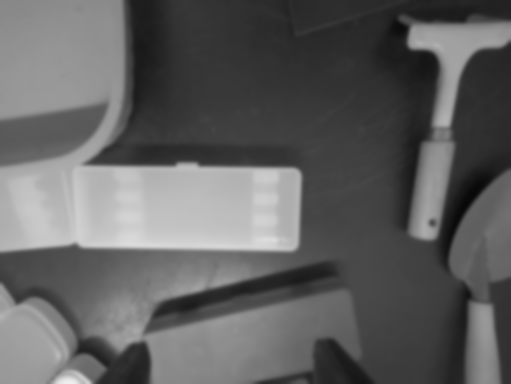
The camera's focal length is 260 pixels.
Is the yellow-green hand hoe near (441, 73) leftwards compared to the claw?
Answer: No
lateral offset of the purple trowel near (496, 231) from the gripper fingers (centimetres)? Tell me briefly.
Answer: It's 24.4 cm right.
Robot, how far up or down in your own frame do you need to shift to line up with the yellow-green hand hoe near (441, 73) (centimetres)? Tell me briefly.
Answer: 9.2 cm up relative to the gripper axis.
